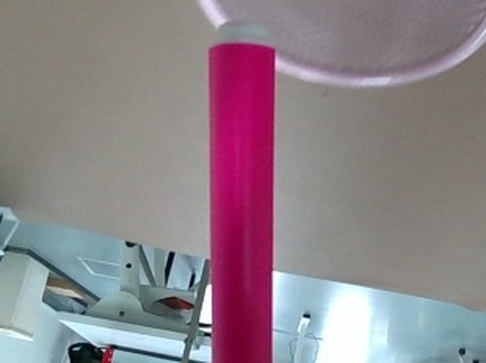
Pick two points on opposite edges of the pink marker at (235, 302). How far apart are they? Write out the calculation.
Actual span ~ 1.4 cm
Endpoints: (212, 302), (272, 302)
Span in the image = 272 - 212 = 60 px
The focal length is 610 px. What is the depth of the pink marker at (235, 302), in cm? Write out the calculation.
Depth = focal length * actual span / span in the image = 610 * 1.4 / 60 = 14.2 cm
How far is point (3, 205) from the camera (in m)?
0.757
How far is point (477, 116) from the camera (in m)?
0.390
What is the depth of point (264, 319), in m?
0.141
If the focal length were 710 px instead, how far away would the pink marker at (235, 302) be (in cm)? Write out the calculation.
Depth = focal length * actual span / span in the image = 710 * 1.4 / 60 = 16.6 cm
